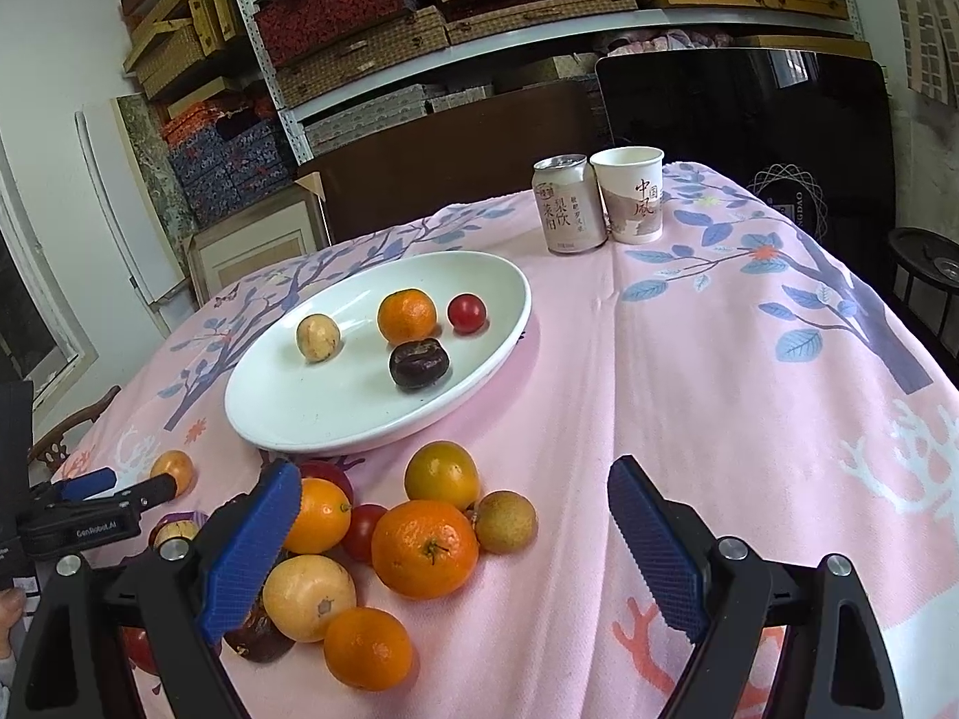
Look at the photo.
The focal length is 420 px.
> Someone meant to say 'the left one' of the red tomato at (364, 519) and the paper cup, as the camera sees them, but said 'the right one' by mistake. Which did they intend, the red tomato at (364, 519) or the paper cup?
the red tomato
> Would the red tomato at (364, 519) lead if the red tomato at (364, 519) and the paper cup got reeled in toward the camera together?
yes
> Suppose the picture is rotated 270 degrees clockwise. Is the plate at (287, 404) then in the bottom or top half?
bottom
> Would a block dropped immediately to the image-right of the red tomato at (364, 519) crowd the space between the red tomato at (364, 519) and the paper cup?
yes
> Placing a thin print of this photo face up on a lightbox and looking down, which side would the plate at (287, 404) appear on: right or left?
left
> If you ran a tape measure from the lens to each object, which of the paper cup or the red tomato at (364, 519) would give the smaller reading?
the red tomato
